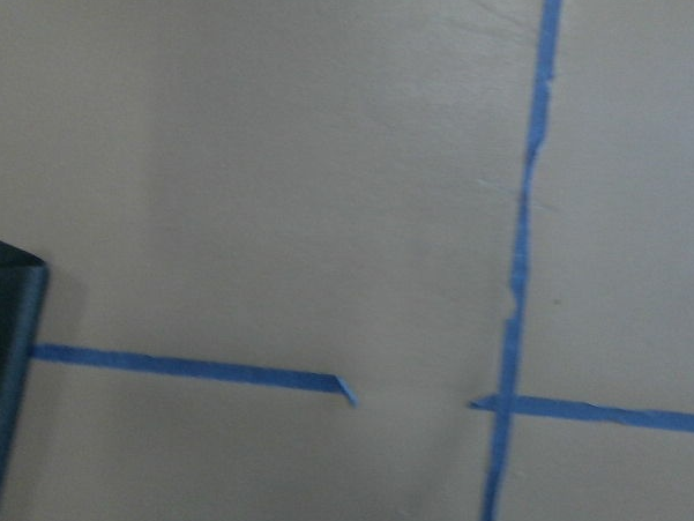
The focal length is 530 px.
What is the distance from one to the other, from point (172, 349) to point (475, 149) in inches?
7.77

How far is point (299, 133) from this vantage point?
0.293 metres

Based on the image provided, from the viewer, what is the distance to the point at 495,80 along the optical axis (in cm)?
29.2

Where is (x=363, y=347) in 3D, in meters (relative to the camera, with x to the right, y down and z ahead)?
(0.009, 0.047, 0.289)

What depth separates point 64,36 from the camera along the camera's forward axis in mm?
299

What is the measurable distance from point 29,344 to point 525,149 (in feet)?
0.954

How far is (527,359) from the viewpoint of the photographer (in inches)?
11.29

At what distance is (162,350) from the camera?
29.1cm

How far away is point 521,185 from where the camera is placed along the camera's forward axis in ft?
0.951

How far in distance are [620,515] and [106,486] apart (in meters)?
0.275

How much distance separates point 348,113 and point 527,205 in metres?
0.110

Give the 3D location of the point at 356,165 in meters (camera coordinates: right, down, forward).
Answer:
(0.005, -0.052, 0.292)

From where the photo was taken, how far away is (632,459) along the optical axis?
11.15 inches

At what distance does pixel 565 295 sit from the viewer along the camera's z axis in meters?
0.288

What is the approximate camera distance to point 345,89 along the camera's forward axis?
0.964ft

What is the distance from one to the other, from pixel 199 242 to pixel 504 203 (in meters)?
0.167

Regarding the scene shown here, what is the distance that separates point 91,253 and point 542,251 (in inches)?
9.68

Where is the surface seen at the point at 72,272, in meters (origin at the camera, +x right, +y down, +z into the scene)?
(-0.151, 0.006, 0.294)
